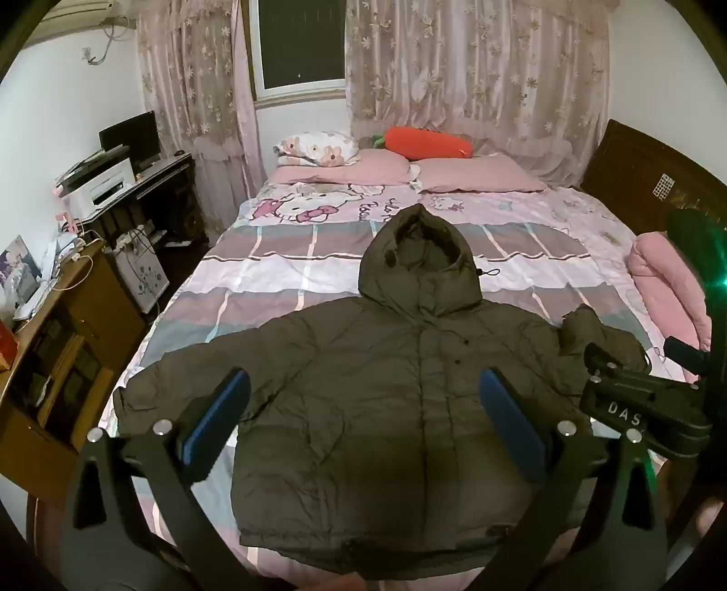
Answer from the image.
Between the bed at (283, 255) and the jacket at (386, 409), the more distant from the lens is the bed.
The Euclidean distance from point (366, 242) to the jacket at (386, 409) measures 20.5 inches.
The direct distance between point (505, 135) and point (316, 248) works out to 51.5 inches.
